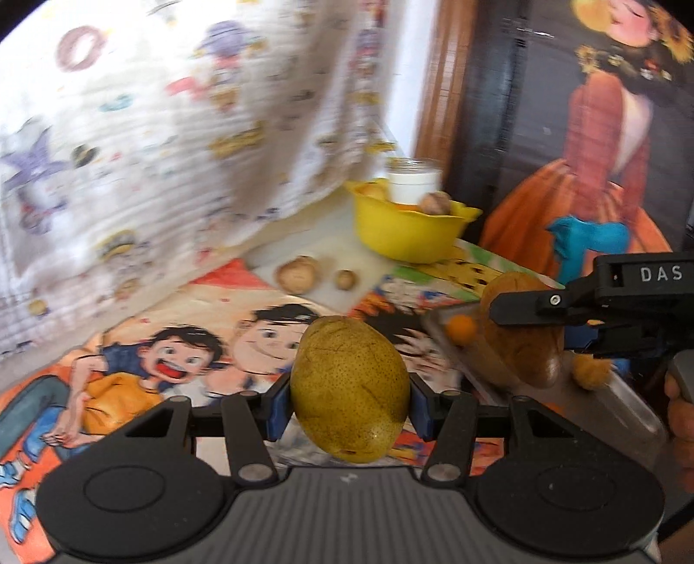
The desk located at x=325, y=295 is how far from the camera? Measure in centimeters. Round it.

39 cm.

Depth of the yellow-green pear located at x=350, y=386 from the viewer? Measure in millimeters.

112 mm.

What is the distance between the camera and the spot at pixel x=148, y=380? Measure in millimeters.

222 mm.

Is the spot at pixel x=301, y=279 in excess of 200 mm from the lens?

Yes.

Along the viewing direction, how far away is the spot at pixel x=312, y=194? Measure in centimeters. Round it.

43 cm.

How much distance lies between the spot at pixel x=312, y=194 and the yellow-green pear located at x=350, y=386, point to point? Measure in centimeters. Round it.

36 cm.

